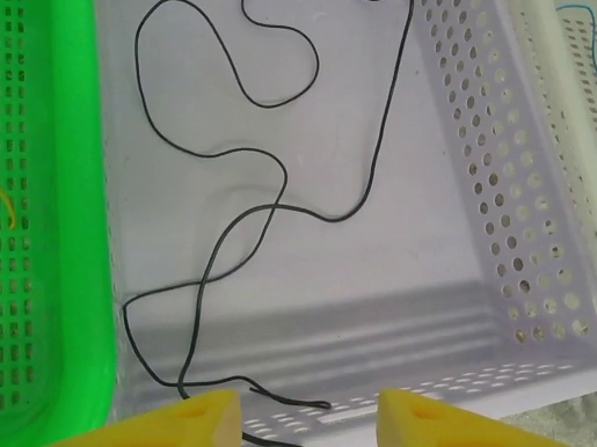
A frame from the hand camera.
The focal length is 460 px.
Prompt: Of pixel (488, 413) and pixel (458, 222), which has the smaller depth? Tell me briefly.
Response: Pixel (488, 413) is nearer.

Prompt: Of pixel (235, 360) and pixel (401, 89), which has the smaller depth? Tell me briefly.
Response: Pixel (235, 360) is nearer.

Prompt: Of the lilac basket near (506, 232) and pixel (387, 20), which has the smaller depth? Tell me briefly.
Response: The lilac basket near (506, 232) is nearer.

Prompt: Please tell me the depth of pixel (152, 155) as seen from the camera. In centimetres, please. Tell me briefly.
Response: About 28.5 centimeters.

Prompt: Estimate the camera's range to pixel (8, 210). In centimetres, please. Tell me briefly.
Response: The camera is 24.9 centimeters from pixel (8, 210).

